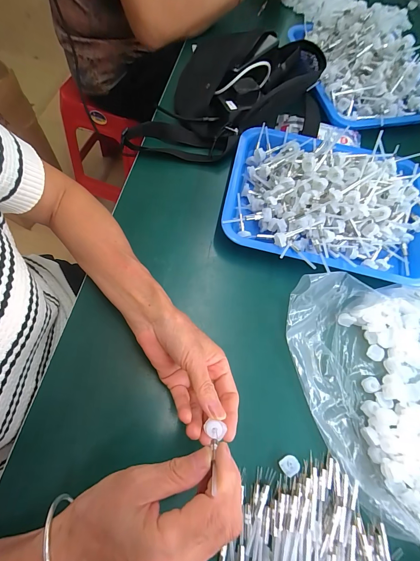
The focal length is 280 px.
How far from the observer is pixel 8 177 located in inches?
9.46

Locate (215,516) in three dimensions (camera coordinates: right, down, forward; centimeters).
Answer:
(0.1, 14.0, 16.1)

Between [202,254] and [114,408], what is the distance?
22.4 centimetres

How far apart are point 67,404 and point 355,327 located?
1.199ft

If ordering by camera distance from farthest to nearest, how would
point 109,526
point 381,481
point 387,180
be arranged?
point 387,180
point 381,481
point 109,526

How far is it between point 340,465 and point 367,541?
2.35 inches

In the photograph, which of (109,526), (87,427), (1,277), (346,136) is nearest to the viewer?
(109,526)

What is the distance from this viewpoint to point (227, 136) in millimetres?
461

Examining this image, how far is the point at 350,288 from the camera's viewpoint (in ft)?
1.133

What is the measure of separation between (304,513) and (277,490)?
0.089 ft

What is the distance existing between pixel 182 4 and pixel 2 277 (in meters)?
0.643

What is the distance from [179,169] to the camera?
1.492 feet

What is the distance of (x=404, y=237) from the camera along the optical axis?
441mm

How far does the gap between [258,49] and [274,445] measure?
614mm

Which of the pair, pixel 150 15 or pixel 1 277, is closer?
pixel 1 277

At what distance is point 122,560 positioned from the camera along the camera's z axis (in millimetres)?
154

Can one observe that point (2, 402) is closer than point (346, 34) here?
Yes

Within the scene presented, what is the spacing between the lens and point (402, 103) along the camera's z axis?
0.575m

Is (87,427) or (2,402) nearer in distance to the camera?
(2,402)

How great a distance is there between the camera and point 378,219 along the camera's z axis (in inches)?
15.86

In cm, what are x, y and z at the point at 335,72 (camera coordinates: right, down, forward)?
(21.4, -37.2, 55.4)

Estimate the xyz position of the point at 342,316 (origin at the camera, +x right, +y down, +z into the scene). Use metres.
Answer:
(0.158, 0.048, 0.375)

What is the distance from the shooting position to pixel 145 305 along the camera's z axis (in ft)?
0.923
